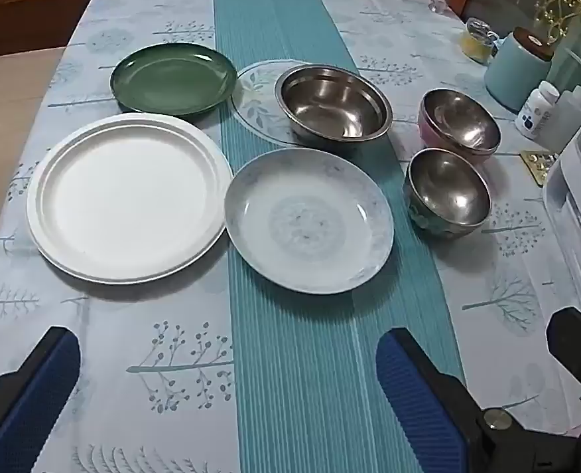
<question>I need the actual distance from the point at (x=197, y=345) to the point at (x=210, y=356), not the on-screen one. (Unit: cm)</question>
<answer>1.5 cm</answer>
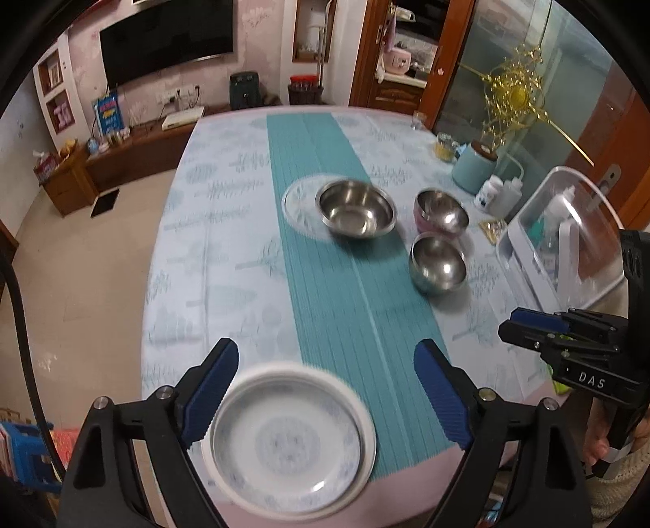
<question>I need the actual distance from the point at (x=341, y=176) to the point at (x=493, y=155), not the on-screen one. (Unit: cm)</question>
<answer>43.4 cm</answer>
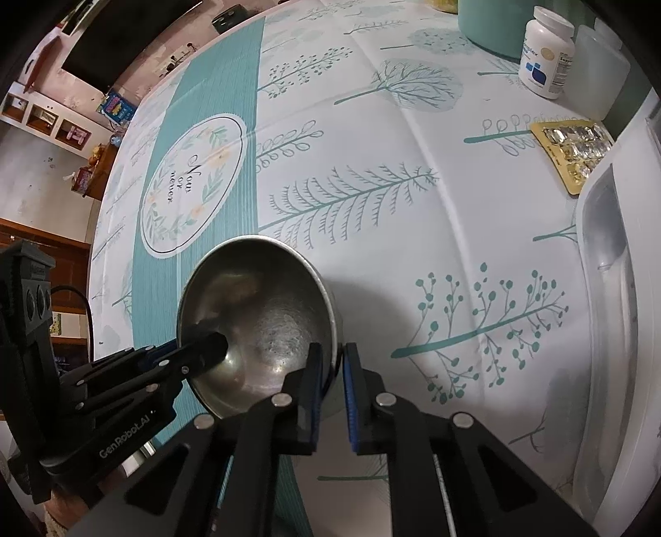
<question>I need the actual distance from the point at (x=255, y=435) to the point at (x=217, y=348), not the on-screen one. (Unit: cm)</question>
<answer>10.3 cm</answer>
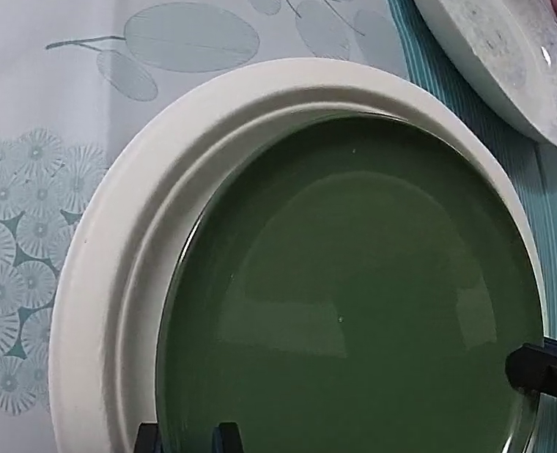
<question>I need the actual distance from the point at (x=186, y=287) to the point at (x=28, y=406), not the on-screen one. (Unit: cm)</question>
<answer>5.9 cm</answer>
